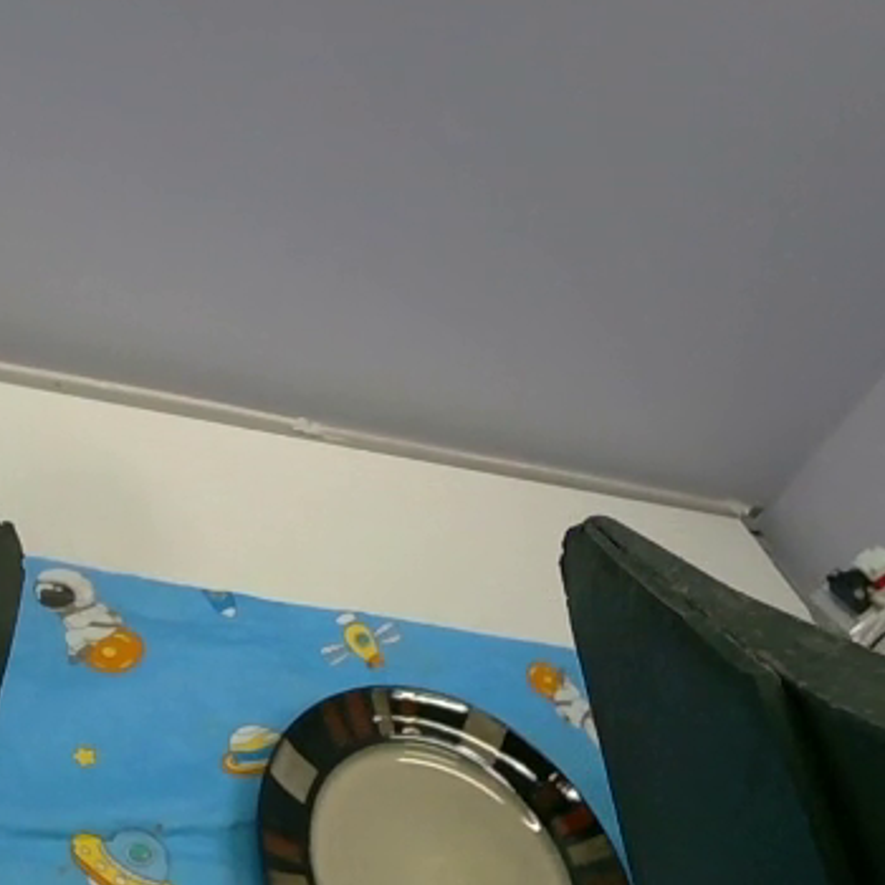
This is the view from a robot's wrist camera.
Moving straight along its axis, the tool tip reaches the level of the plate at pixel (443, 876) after 6.2 centimetres.
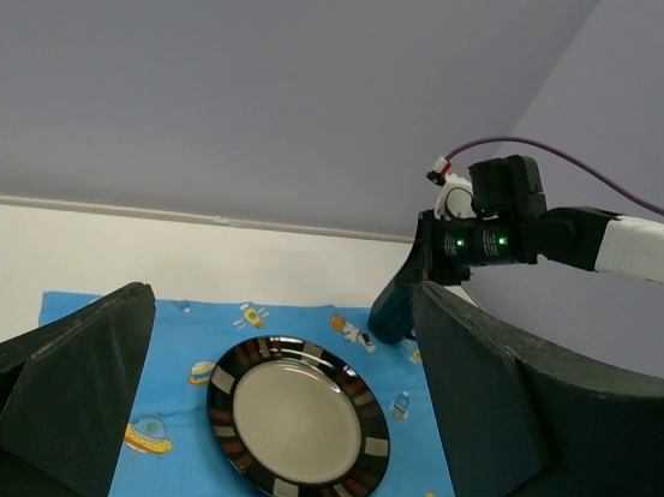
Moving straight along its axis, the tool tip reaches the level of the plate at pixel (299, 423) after 9.1 centimetres.
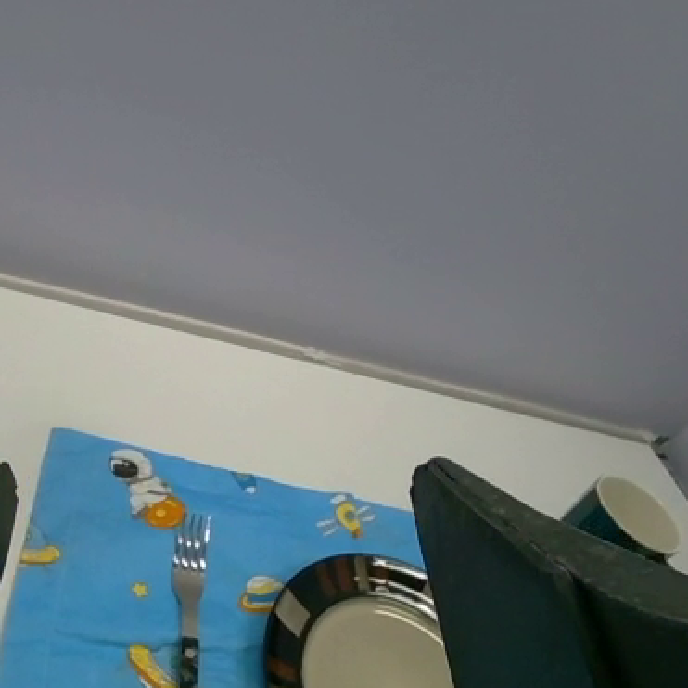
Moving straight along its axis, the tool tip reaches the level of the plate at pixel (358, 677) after 8.3 centimetres.
